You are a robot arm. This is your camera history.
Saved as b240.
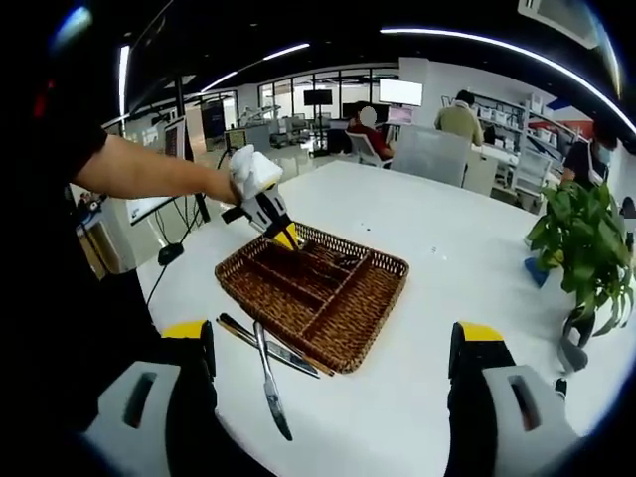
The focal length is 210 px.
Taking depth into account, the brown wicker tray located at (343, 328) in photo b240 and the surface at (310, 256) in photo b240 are 17.9 centimeters apart.
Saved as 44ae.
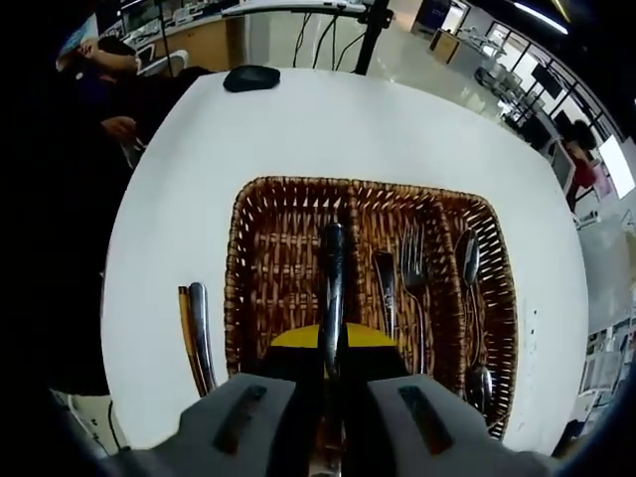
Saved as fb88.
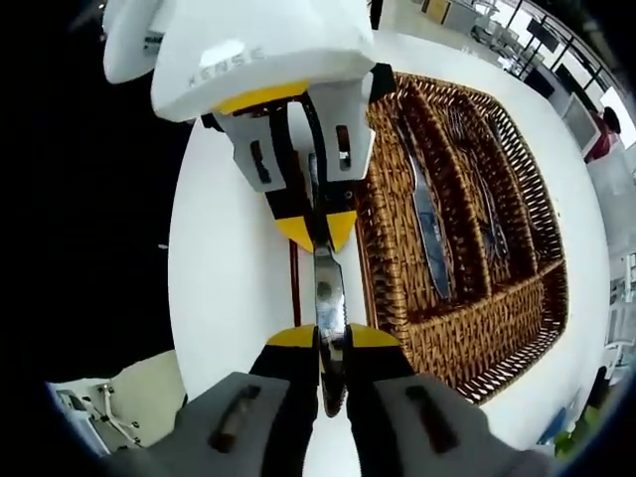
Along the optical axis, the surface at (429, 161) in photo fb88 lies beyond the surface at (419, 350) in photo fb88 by 4.3 centimeters.
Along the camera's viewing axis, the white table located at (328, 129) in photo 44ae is 25.7 centimeters out.
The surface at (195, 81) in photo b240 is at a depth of 443.8 centimeters.
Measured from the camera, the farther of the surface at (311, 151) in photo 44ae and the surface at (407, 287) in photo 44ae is the surface at (311, 151) in photo 44ae.
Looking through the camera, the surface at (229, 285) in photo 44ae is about 11.7 centimeters away.
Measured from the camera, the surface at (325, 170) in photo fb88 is 12.4 centimeters away.
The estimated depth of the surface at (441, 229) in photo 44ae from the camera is 16.7 centimeters.
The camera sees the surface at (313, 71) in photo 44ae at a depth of 32.6 centimeters.
